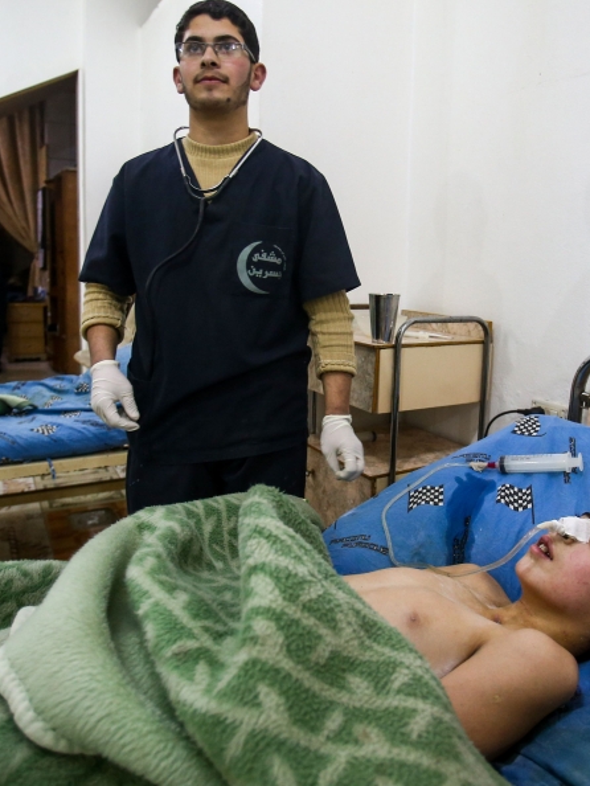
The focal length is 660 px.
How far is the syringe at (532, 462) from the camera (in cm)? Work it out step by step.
Endpoints: (468, 464), (583, 462)
Physical span ≈ 27.9 cm
Span in pixels = √((583 - 468)² + (464 - 462)²) = 115 px
Depth = focal length · physical span / span in pixels = 660 · 27.9 / 115 = 160.1 cm
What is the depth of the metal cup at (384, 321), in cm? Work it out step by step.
Endpoints: (386, 293), (385, 342)
Physical span ≈ 17.3 cm
Span in pixels = √((386 - 385)² + (342 - 293)²) = 49 px
Depth = focal length · physical span / span in pixels = 660 · 17.3 / 49 = 233.0 cm
